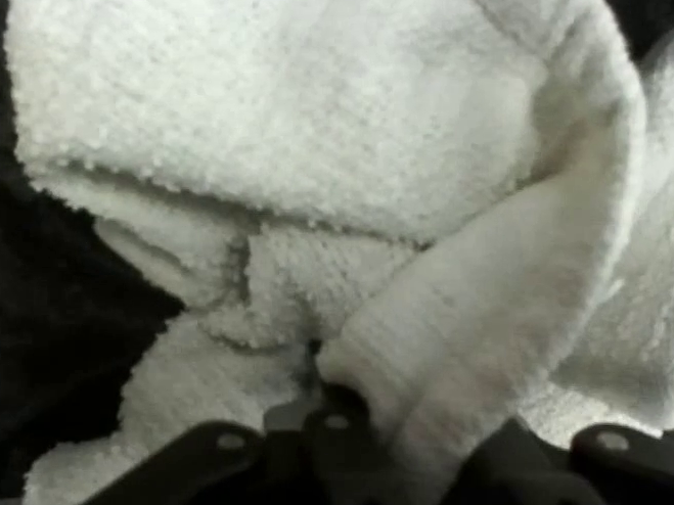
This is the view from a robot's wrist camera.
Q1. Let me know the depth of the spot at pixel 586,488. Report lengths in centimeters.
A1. Its depth is about 10.6 centimeters.

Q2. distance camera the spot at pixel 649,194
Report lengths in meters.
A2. Maybe 0.151 meters.

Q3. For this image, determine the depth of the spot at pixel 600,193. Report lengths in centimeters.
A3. Approximately 12.5 centimeters.

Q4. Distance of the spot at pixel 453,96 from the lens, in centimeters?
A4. The spot at pixel 453,96 sits about 13.2 centimeters away.

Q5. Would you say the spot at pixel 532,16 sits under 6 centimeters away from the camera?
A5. no

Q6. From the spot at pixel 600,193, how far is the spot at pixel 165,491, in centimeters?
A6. Best guess: 8.1 centimeters.

